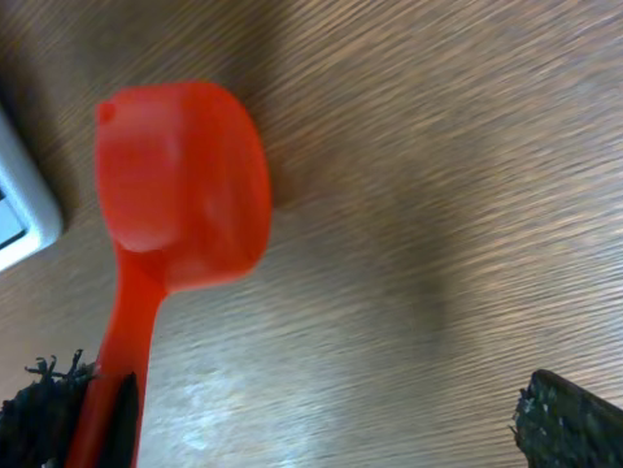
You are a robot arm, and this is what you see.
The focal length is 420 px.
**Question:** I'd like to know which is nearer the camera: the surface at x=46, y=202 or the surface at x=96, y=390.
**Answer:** The surface at x=96, y=390 is in front.

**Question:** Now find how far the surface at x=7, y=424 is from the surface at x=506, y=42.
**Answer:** It comes to 13.3 cm.

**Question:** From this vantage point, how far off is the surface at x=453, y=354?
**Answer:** The depth is 13.4 cm.

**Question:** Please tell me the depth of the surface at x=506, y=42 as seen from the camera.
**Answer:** Roughly 10.7 cm.

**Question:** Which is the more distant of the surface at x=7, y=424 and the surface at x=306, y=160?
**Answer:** The farther one is the surface at x=306, y=160.

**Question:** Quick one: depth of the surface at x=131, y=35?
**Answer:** Roughly 15.5 cm from the viewpoint.

